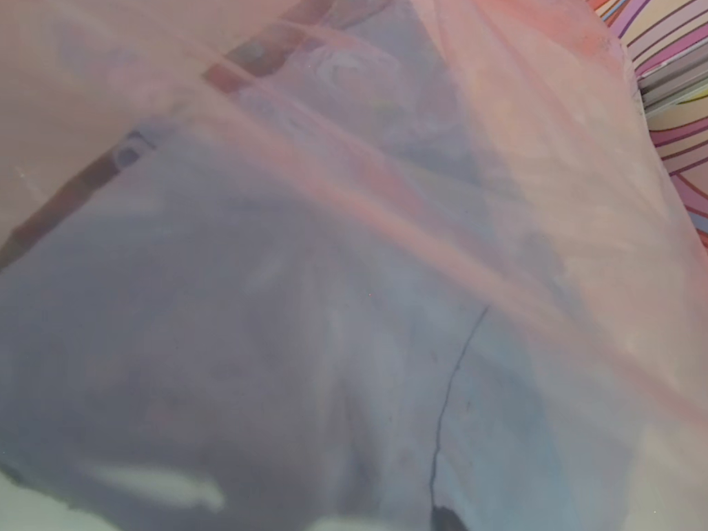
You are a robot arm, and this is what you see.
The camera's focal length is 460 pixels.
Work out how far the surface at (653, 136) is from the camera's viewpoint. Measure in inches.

23.3 inches

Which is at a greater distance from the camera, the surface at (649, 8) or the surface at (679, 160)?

the surface at (679, 160)

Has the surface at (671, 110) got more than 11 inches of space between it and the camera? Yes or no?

yes

